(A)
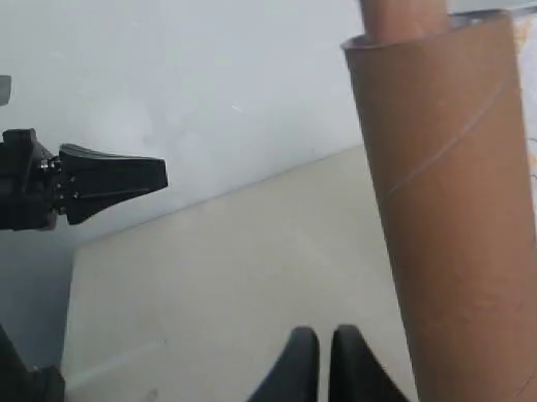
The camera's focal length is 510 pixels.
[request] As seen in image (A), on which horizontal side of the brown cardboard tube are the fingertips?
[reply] Left
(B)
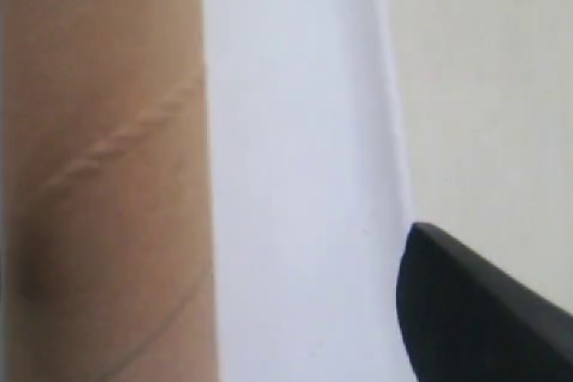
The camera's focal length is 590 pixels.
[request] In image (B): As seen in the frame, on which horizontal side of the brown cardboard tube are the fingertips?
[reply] Right
